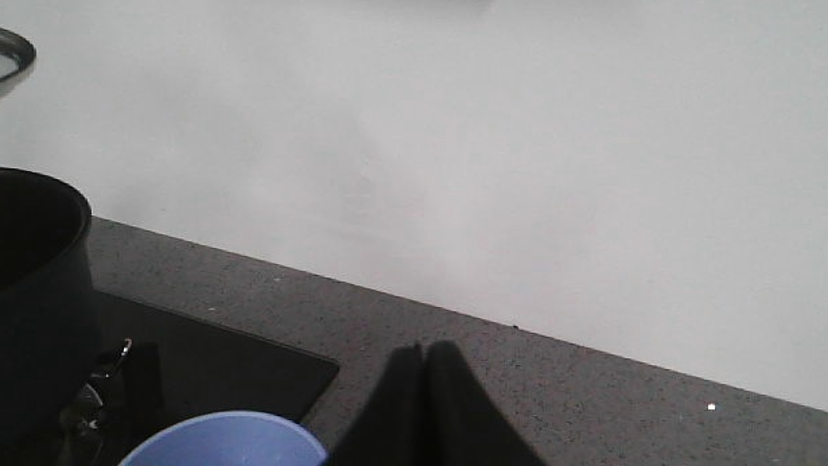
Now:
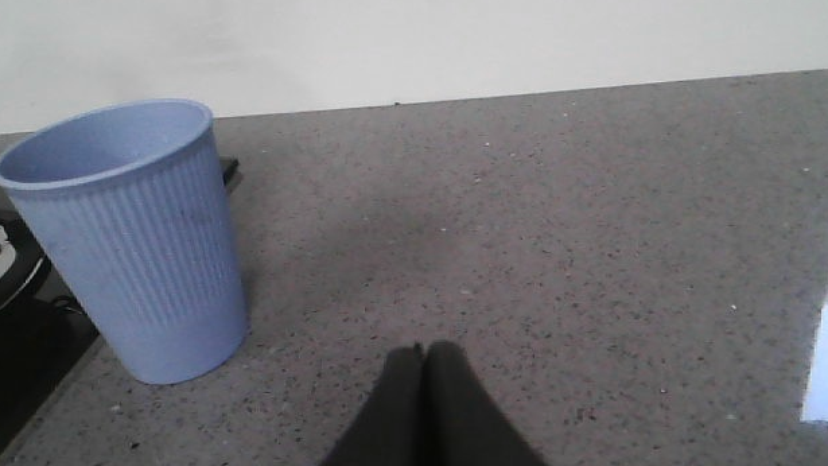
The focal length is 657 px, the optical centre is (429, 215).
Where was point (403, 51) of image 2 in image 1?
[536, 281]
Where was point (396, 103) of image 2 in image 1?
[514, 325]
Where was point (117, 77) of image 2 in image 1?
[249, 213]
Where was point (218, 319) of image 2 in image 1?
out of view
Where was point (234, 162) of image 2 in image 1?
[335, 368]
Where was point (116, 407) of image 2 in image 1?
out of view
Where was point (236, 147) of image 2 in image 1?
[340, 335]
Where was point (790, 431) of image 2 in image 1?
out of view
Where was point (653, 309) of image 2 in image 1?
out of view
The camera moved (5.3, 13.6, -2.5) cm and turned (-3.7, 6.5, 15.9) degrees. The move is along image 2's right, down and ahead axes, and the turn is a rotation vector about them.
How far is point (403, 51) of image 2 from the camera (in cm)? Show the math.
In image 1: (536, 281)
Lens distortion: small
Corrected for the turn = (536, 281) rotated by (3.7, -6.5, -15.9) degrees = (469, 217)
Parallax in y = 217 - 51 = 166 px
Pixels from centre = 217 - 215 = 2 px
Depth = (focal length * move down - pixels from centre * move ahead) / parallax = (657 * 13.6 - 2 * (-2.5)) / 166 = (8935.2 - (-5)) / 166 = 8940.2 / 166 = 53.9 cm
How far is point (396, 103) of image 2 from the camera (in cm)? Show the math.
In image 1: (514, 325)
Lens distortion: small
Corrected for the turn = (514, 325) rotated by (3.7, -6.5, -15.9) degrees = (460, 265)
Parallax in y = 265 - 103 = 162 px
Pixels from centre = 265 - 215 = 50 px
Depth = (focal length * move down - pixels from centre * move ahead) / parallax = (657 * 13.6 - 50 * (-2.5)) / 162 = (8935.2 - (-125)) / 162 = 9060.2 / 162 = 55.9 cm
